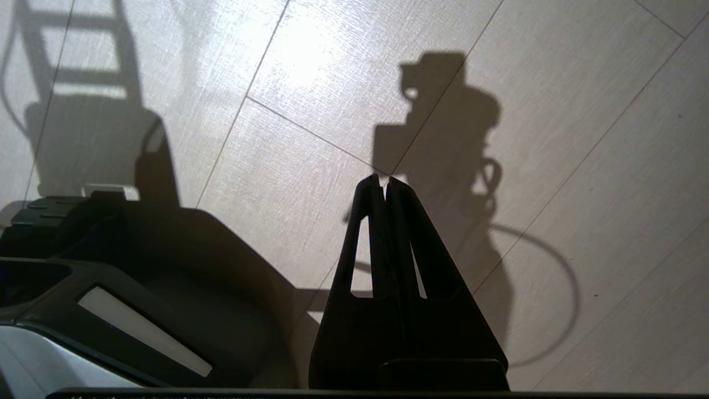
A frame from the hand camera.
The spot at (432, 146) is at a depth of 43.5 centimetres.
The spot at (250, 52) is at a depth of 39.7 centimetres.
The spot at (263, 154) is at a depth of 44.1 centimetres.
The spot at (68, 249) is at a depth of 35.6 centimetres.
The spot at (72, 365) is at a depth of 24.1 centimetres.
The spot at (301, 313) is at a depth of 53.2 centimetres.
